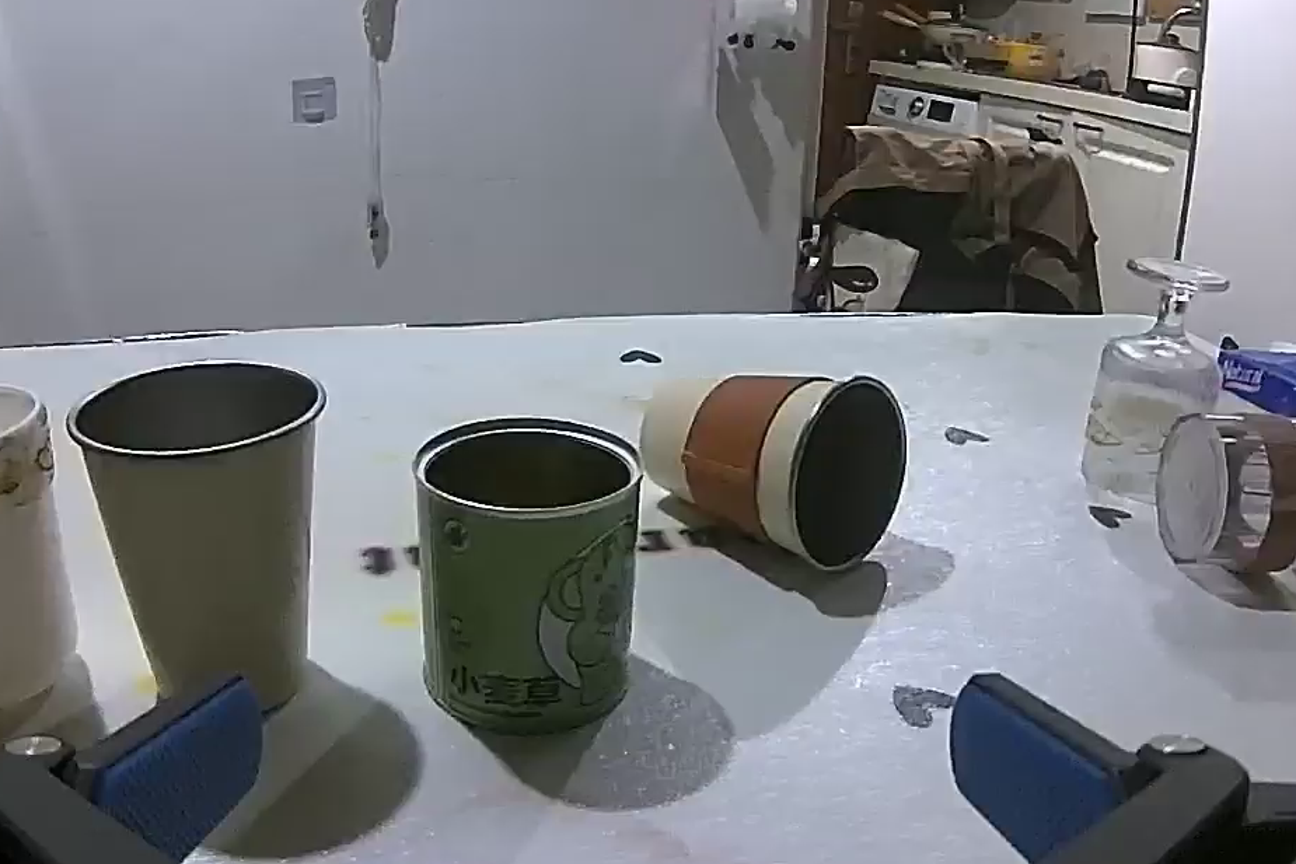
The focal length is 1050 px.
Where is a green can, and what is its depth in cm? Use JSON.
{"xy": [541, 644], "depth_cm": 32.0}
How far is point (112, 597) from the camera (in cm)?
39.0
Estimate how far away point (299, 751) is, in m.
0.314
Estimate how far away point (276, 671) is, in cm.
33.0
